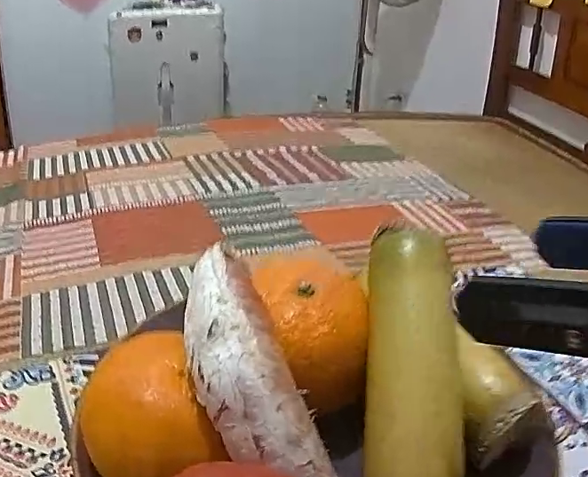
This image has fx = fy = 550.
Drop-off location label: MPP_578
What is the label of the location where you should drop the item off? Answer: MPP_578
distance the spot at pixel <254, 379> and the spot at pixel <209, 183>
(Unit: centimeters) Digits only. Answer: 82.4
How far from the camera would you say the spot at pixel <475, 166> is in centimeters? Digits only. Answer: 119.7
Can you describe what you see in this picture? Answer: A bowl holding orange fruits, a whitish elongated piece and yellow-green cylindrical items sits on a table with a patchwork cloth, with dark gripper tips at the right.
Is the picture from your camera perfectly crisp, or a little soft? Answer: A little soft
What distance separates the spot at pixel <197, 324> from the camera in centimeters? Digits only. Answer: 16.2
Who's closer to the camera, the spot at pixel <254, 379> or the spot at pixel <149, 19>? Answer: spot at pixel <254, 379>
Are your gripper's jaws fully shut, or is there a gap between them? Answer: There's a gap between them
